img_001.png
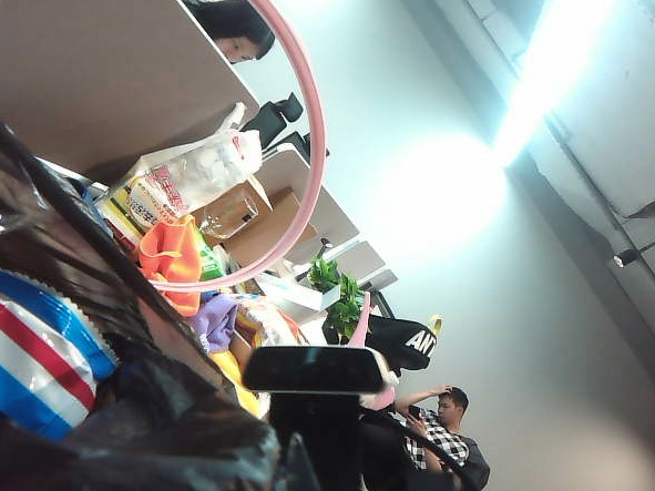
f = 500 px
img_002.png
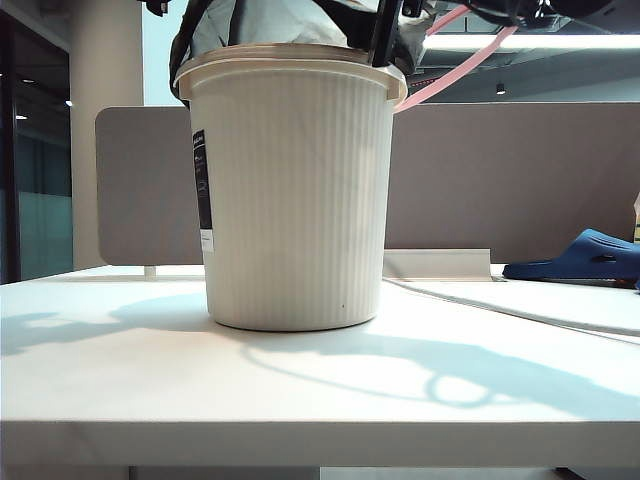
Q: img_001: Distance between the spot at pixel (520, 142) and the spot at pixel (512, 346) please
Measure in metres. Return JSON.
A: {"value_m": 1.91}
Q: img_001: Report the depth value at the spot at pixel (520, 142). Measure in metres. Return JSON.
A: {"value_m": 4.63}
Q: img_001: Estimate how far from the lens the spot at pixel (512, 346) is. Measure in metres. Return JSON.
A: {"value_m": 4.77}
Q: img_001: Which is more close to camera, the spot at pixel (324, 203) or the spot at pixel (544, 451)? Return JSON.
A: {"value": "spot at pixel (324, 203)"}
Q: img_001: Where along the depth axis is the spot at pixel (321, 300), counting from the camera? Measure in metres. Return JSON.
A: {"value_m": 1.52}
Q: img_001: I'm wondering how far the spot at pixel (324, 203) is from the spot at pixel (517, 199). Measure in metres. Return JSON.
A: {"value_m": 3.77}
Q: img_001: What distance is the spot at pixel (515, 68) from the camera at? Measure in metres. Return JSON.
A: {"value_m": 4.18}
